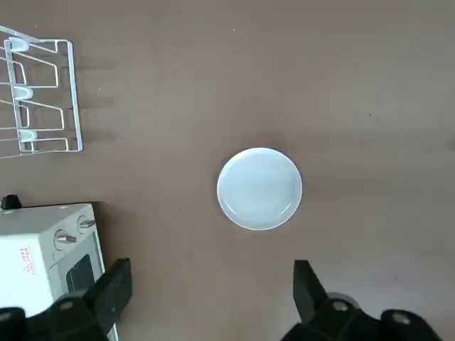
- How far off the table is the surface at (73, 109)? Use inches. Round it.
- 0 in
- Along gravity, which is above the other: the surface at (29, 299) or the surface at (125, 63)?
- the surface at (29, 299)
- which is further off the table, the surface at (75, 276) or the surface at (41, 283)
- the surface at (41, 283)
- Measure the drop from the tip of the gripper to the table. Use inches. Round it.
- 18 in
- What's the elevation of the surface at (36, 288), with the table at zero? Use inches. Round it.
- 8 in
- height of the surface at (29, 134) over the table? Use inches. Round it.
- 6 in
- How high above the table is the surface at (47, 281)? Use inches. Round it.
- 8 in
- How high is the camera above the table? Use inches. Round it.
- 24 in
